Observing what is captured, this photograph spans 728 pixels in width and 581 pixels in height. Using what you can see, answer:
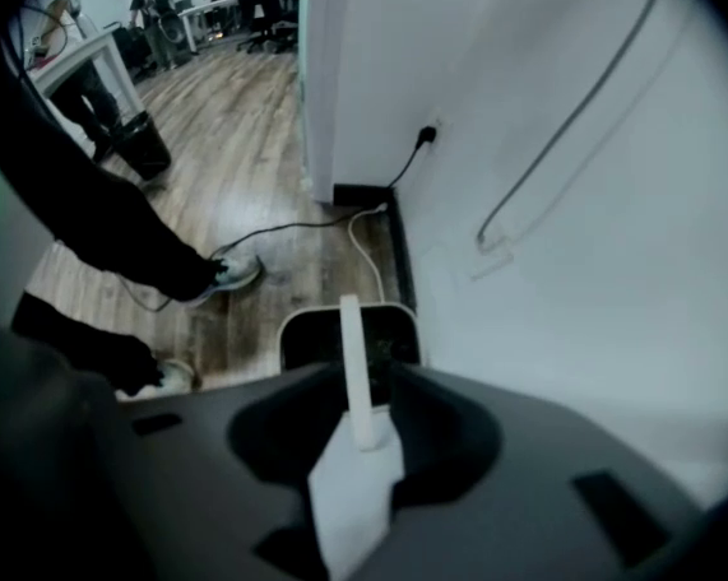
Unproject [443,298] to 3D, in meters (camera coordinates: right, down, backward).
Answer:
(0.161, 0.018, -0.377)

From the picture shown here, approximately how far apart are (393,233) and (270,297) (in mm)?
433

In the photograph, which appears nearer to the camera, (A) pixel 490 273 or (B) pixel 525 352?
(B) pixel 525 352

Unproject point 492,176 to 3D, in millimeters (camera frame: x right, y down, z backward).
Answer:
(183, -157, -213)

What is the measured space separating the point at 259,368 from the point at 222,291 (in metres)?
0.259

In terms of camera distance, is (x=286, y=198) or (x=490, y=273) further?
(x=286, y=198)

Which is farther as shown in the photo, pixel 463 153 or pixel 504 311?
pixel 463 153

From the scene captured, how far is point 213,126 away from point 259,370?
4.006 ft

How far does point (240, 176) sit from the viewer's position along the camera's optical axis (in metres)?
0.605

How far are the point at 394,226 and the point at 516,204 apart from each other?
1.421ft

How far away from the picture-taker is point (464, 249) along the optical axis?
30.0 cm

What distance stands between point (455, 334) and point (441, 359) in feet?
0.271

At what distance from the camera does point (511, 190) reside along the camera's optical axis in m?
0.187

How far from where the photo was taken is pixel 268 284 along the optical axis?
53.9cm

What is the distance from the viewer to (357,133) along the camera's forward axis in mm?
381

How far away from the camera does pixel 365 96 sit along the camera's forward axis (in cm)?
29.0

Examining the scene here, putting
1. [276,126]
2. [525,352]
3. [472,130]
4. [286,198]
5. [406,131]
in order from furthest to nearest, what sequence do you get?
[276,126]
[286,198]
[406,131]
[472,130]
[525,352]

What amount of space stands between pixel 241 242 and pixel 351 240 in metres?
0.364

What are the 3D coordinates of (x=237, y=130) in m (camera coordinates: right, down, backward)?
(-0.636, -0.785, -0.665)

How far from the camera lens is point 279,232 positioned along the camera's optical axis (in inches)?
22.81

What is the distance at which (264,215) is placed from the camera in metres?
0.584

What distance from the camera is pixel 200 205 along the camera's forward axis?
0.553m

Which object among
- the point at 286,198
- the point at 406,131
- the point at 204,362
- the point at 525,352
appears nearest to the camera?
the point at 525,352
